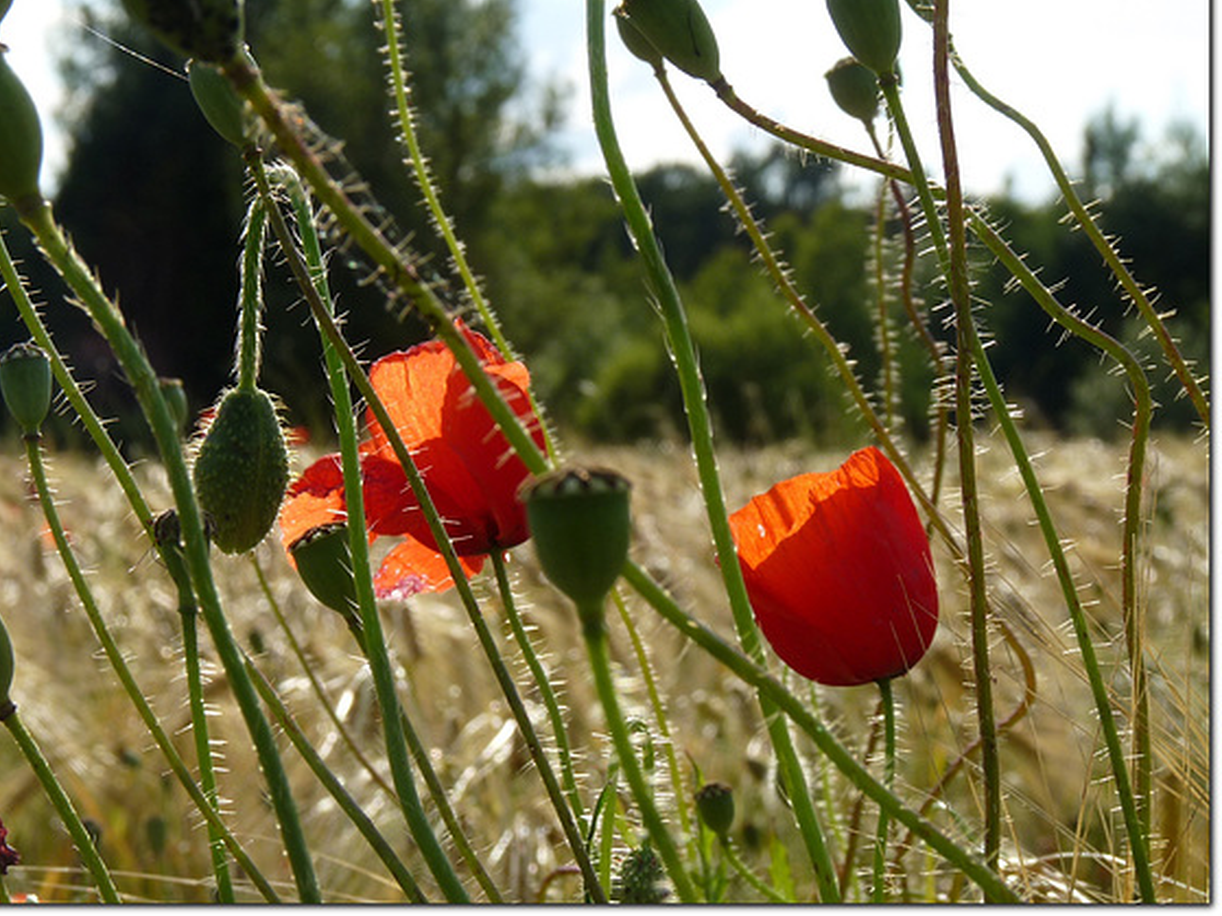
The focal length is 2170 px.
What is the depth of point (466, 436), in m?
0.374
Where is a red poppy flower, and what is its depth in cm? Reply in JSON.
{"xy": [440, 460], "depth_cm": 37.7}
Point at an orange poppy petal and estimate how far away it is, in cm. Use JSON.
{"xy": [840, 571], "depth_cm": 36.1}
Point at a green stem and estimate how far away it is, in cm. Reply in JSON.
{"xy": [683, 372], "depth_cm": 31.4}
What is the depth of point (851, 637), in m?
0.361
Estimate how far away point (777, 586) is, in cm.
36.4
